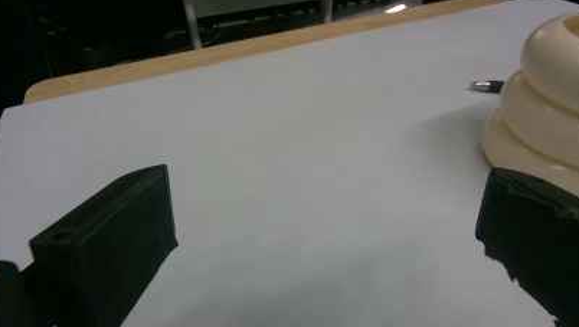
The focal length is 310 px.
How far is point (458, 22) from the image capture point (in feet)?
1.506

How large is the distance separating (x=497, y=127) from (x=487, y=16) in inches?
13.78

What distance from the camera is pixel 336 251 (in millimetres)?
190

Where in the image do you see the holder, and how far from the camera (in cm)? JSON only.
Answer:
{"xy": [559, 101], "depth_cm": 17.7}

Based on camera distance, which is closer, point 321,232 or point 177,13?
point 321,232

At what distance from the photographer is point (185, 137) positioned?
0.896ft

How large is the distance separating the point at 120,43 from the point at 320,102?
67.79 inches

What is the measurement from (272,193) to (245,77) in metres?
0.174

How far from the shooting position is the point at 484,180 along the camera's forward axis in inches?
8.97

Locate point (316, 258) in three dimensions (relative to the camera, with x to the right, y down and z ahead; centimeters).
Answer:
(1.6, 5.7, 18.7)

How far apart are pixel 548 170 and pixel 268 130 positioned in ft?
0.669

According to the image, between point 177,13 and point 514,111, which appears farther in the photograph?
point 177,13

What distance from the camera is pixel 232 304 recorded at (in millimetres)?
168

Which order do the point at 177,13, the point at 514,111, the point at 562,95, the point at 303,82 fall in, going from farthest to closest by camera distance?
the point at 177,13 > the point at 303,82 > the point at 514,111 > the point at 562,95

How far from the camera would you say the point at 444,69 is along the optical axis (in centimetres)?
35.2

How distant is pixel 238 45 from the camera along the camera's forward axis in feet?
1.501

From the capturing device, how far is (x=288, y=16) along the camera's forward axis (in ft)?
6.874

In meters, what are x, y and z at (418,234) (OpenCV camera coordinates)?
(0.082, 0.045, 0.196)
